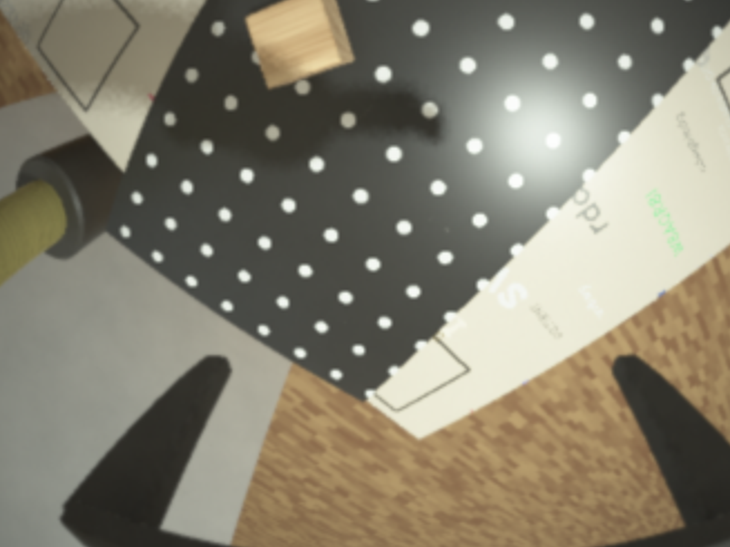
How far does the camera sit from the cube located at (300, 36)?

0.181m.

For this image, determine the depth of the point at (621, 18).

0.180m.

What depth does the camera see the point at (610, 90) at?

0.202m.

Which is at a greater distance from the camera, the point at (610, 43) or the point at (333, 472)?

The point at (333, 472).

